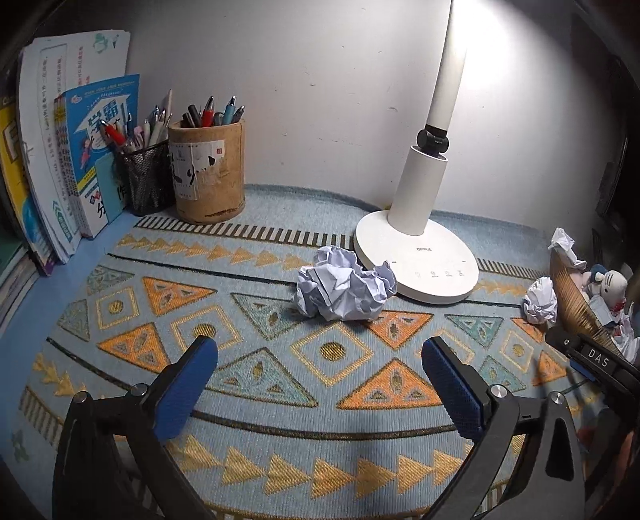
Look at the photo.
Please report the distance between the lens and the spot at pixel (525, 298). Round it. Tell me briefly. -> Around 0.21 meters.
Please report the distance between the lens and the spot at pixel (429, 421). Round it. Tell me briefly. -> Around 0.13 meters.
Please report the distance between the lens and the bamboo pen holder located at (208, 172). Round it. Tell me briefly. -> Around 0.24 meters.
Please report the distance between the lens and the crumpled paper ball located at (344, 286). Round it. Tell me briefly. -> Around 0.17 meters.
